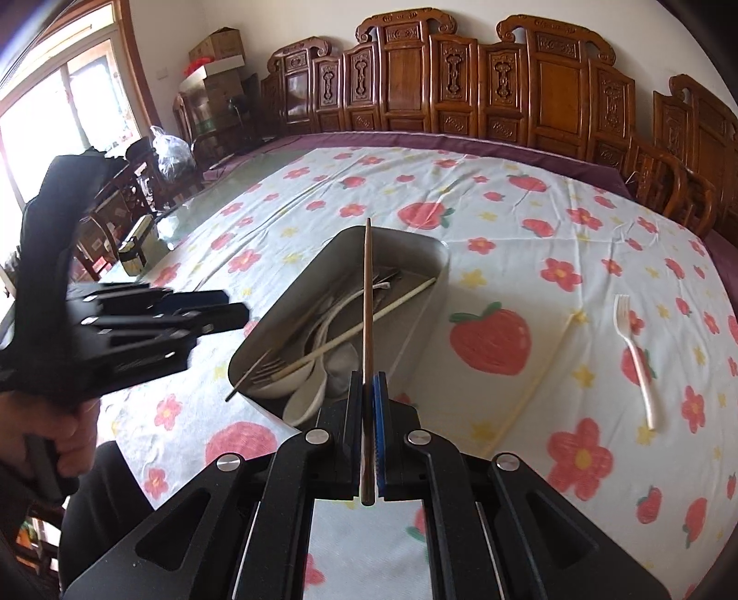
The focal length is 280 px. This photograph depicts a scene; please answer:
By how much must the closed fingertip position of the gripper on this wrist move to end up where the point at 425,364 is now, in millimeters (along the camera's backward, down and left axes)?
(-107, 9, -48)

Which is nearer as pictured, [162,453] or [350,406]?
[350,406]

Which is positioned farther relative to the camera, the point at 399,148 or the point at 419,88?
the point at 419,88

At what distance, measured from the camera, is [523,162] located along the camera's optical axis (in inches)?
30.11

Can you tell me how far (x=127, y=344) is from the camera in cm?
8.9

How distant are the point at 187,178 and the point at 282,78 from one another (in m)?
0.872

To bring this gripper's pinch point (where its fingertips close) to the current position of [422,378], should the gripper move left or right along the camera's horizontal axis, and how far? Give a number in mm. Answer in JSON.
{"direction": "right", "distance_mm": 45}

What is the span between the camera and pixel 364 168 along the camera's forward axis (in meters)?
0.553

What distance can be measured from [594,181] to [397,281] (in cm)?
90.6

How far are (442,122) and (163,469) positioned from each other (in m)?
1.416

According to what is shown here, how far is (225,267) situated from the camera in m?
0.390

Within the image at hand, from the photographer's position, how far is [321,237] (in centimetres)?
39.4

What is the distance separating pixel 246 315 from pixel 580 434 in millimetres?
270

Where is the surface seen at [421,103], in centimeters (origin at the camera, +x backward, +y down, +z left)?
(-102.5, -94.7, -24.6)

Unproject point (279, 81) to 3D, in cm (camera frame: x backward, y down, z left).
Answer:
(-129.2, -145.3, 55.3)

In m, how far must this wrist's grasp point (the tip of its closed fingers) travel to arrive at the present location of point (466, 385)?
0.121

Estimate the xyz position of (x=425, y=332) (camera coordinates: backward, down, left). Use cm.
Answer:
(-23.5, 1.8, -4.9)

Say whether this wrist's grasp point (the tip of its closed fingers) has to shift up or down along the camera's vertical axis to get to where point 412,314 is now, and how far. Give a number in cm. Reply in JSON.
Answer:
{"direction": "up", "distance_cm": 3.3}

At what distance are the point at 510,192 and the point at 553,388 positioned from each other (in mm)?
359

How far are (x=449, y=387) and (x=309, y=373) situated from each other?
0.374 ft

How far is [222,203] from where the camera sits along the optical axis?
58.7 cm

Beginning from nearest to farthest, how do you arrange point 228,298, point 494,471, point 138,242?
point 494,471, point 228,298, point 138,242

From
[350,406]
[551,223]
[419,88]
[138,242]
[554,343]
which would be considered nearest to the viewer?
[350,406]

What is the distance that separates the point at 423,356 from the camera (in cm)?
24.2

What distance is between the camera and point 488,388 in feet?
0.694

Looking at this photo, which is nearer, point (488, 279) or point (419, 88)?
point (488, 279)

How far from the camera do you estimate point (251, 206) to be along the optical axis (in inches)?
20.83
